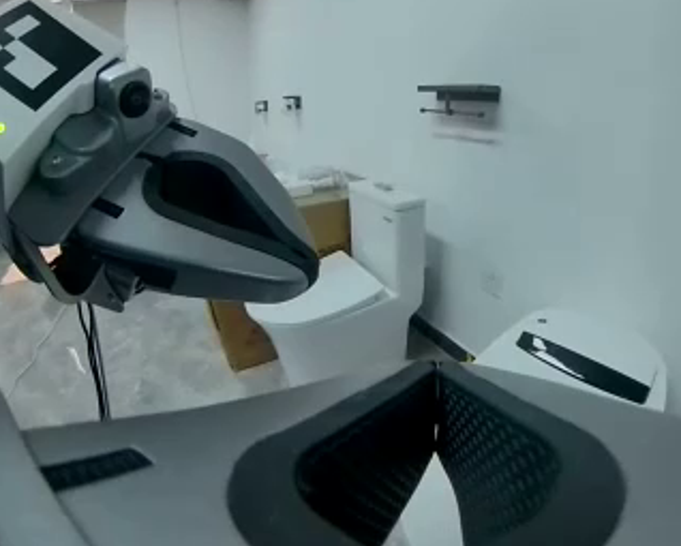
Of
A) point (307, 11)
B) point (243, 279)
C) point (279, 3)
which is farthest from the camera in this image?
point (279, 3)

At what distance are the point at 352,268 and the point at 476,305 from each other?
1.576ft

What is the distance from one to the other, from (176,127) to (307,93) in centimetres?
225.4

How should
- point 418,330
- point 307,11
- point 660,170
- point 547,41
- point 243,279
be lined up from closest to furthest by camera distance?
point 243,279 < point 660,170 < point 547,41 < point 418,330 < point 307,11

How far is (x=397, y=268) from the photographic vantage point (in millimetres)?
1082

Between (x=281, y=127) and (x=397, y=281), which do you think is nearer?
(x=397, y=281)

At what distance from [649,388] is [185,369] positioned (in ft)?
5.330

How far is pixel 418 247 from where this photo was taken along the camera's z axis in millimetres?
1077

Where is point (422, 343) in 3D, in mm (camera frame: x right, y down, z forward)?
(361, 330, 1466)

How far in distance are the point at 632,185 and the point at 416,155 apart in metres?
0.820

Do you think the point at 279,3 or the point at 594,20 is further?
the point at 279,3

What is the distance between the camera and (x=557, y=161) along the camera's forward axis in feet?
2.174

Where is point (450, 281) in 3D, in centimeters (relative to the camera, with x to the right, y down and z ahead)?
(42.0, 4.3, 121.9)

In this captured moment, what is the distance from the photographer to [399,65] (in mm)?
1132

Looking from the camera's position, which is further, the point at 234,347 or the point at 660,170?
the point at 234,347

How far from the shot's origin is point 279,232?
0.160 m

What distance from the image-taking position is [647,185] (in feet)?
1.558

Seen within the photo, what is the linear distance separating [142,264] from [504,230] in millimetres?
972

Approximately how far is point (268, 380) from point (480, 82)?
136.1cm

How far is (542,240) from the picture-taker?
2.569 ft

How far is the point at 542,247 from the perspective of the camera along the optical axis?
79.0cm

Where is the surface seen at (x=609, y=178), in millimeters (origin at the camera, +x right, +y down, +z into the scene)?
(609, -196, 553)

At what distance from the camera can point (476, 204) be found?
0.979 meters
